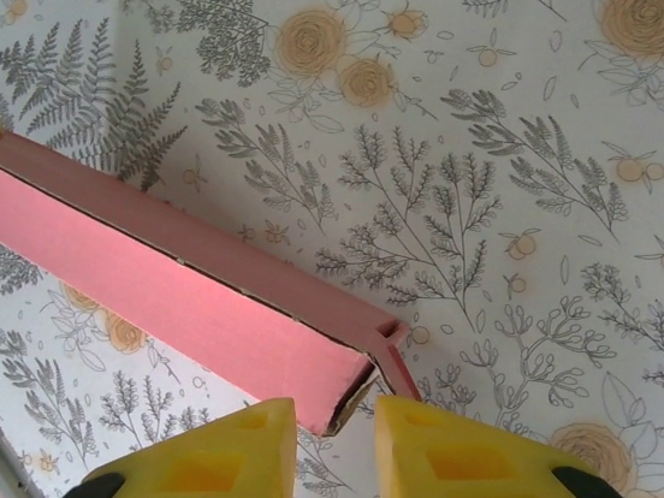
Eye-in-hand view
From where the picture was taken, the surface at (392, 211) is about 9.8in away.
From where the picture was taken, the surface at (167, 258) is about 5.0in away.
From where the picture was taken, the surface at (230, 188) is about 10.7in away.
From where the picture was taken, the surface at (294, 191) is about 10.3in away.
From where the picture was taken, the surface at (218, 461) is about 2.8in away.
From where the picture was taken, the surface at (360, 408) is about 9.8in away.
